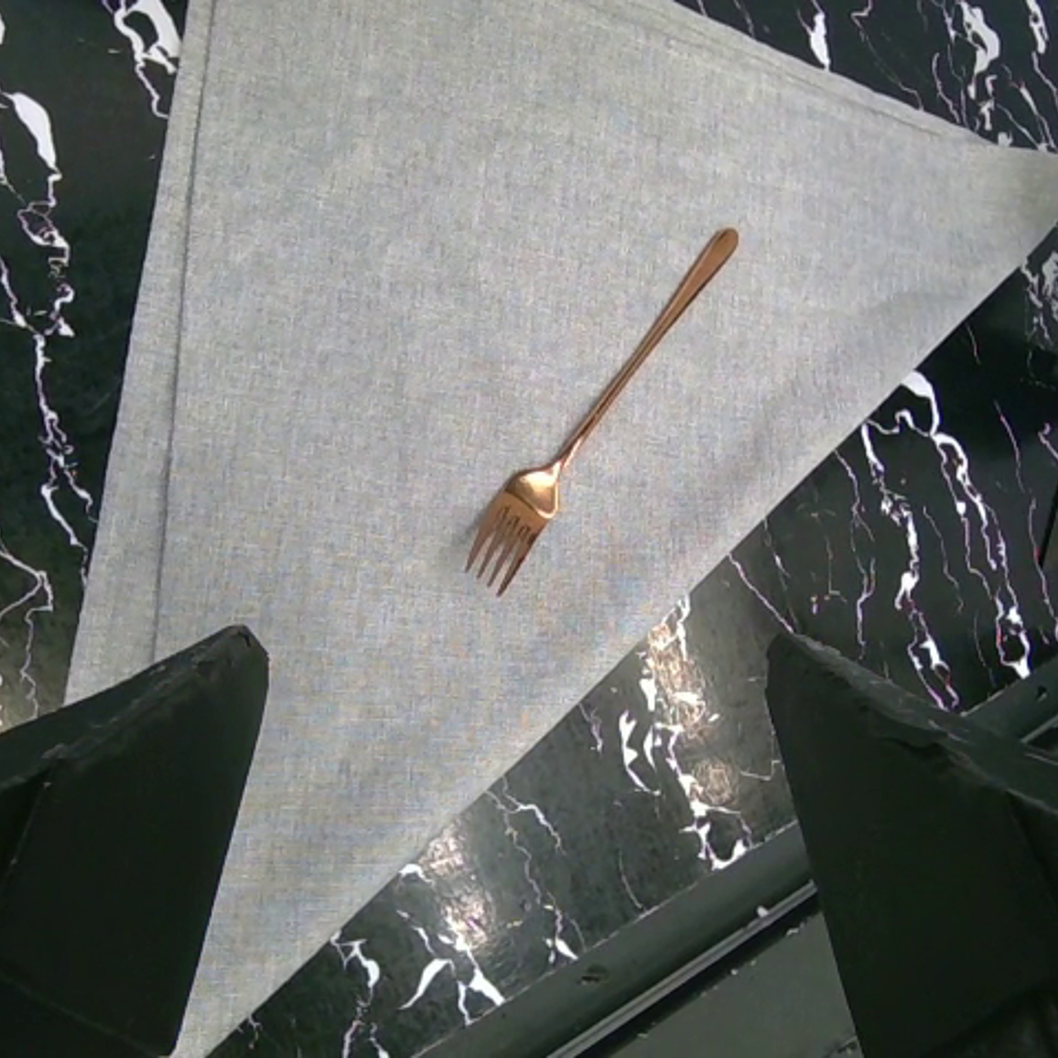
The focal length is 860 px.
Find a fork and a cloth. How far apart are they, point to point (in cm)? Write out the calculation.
Fork: pixel (525, 505), depth: about 35.2 cm
Cloth: pixel (433, 208), depth: about 34.6 cm
Difference across the image: about 12.6 cm
Depth difference = 35.2 - 34.6 = 0.6 cm
Straight-line distance = sqrt(difference across the image^2 + depth difference^2) = sqrt(12.6^2 + 0.6^2) = 12.6 cm
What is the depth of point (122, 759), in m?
0.098
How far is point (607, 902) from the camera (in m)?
0.359
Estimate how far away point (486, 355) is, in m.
0.351
